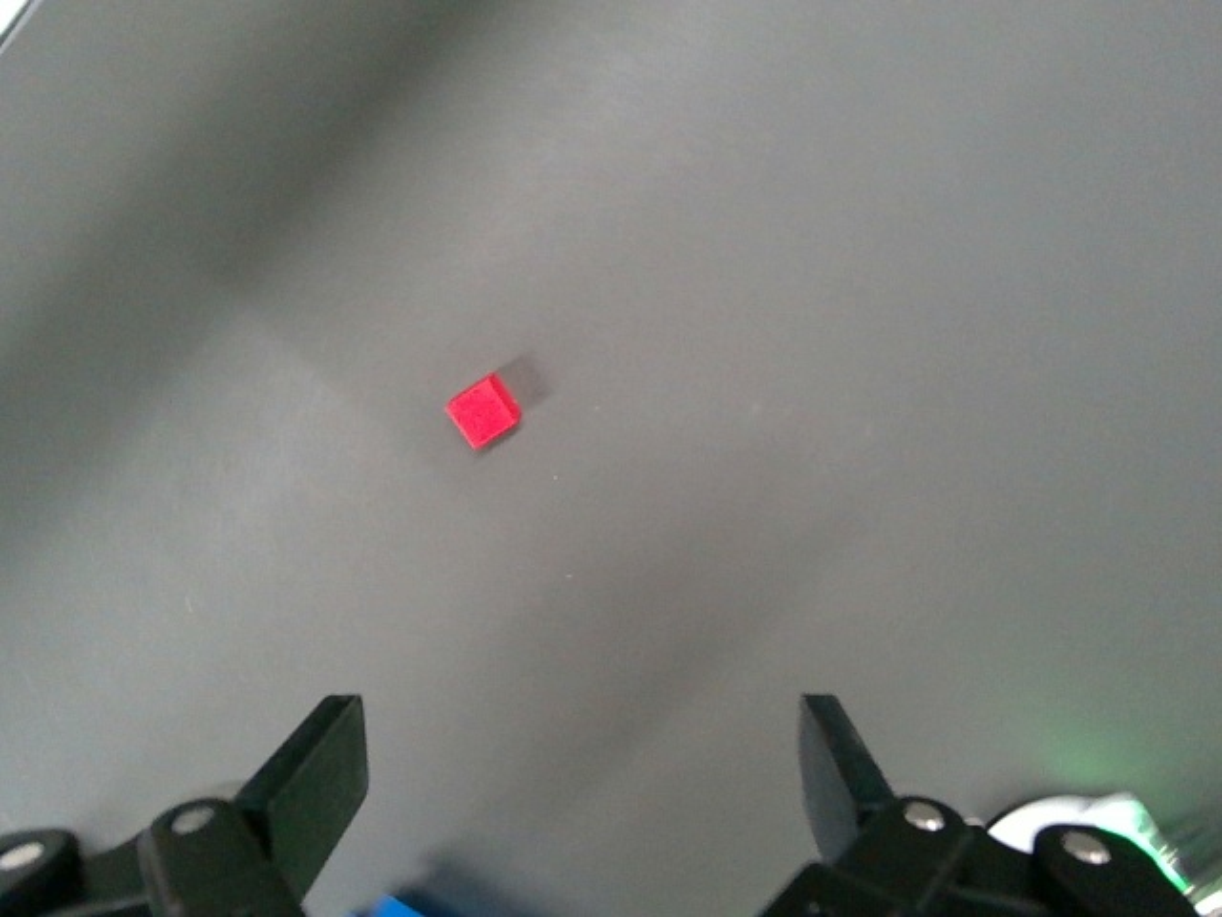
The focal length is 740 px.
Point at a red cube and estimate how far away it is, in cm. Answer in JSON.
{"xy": [485, 411], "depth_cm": 50.4}
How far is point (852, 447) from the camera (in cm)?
55.8
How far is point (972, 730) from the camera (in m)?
0.629
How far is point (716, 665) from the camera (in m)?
0.602
